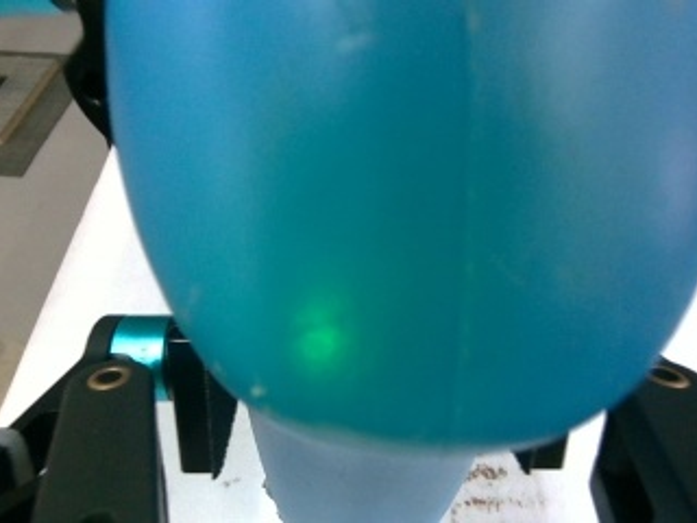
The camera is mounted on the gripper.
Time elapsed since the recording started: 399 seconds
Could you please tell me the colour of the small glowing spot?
Bright green.
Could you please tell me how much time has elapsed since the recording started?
399 seconds have elapsed since the recording started.
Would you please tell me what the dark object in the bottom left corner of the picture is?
It appears to be part of the gripper, with a black jointed finger.
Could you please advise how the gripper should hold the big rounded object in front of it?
Gently, with light, even pressure.
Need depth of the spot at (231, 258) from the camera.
about 52 mm
